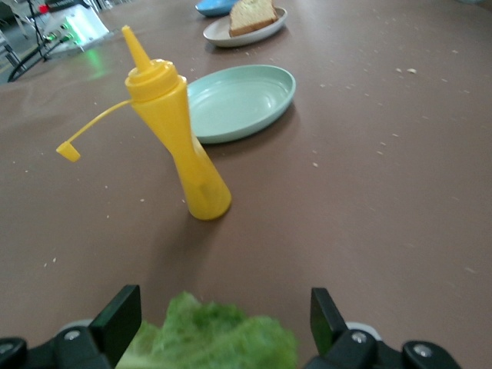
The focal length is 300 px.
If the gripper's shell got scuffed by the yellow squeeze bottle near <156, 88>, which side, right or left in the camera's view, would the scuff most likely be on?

Left.

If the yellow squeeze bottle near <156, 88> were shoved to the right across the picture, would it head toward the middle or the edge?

The middle.

